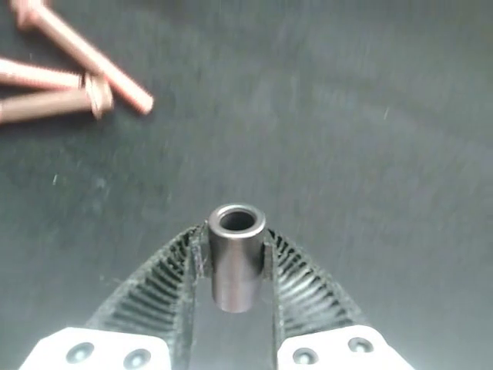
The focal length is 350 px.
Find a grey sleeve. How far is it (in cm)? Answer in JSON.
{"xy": [236, 266], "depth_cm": 12.0}
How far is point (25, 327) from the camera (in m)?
0.17
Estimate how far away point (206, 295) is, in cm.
20.1
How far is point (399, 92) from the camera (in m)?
0.27
